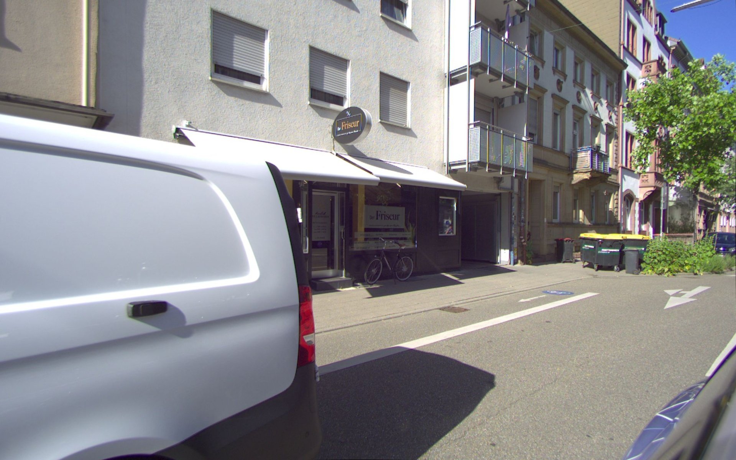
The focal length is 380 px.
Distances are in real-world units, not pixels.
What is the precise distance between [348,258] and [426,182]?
8.72 feet

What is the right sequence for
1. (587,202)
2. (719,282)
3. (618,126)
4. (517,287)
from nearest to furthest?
(517,287), (719,282), (587,202), (618,126)

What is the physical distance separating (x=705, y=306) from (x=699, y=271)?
27.0ft

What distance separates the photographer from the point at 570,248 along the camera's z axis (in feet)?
53.7

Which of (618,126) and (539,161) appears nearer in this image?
(539,161)

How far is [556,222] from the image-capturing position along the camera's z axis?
1716cm

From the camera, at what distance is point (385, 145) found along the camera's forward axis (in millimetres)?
10434

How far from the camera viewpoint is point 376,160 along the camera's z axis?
9.71 meters

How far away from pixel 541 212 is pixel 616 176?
30.3 feet

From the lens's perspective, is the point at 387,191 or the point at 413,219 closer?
the point at 413,219

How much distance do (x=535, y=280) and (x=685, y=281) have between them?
431cm

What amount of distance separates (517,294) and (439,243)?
337 centimetres

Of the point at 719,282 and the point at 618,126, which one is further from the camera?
the point at 618,126

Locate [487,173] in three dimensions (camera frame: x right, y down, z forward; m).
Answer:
(4.40, -1.79, 13.42)

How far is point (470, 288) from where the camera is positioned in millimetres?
9543

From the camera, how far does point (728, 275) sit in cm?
1311

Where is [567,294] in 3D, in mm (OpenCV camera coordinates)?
(4804, 1571, 8958)

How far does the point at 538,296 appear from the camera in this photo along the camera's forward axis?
8851mm

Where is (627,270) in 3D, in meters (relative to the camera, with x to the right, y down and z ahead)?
(9.80, 1.59, 14.10)

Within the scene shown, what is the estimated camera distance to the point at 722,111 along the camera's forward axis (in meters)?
13.0

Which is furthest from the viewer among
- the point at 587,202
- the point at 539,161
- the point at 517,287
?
the point at 587,202

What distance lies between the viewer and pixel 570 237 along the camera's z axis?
59.7ft

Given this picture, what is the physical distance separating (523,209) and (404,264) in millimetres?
7333
